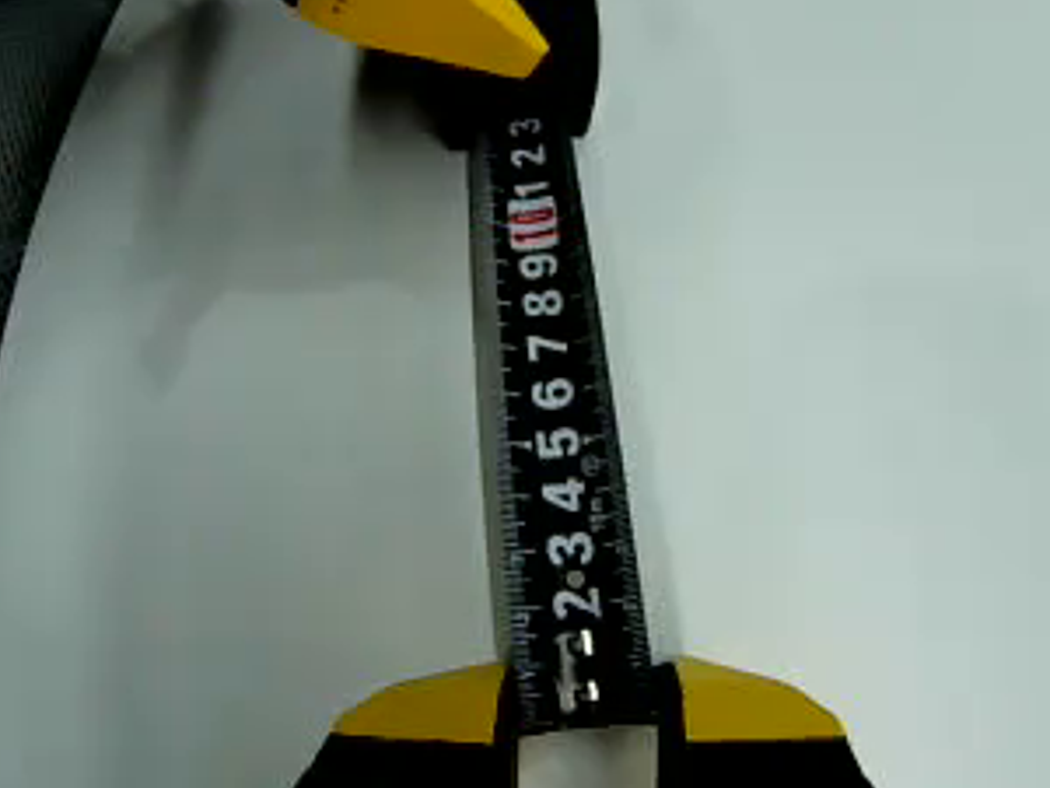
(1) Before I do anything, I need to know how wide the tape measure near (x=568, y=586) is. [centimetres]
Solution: It measures about 2.4 cm.
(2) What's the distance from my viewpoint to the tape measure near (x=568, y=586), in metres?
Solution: Roughly 0.113 m from the viewpoint.
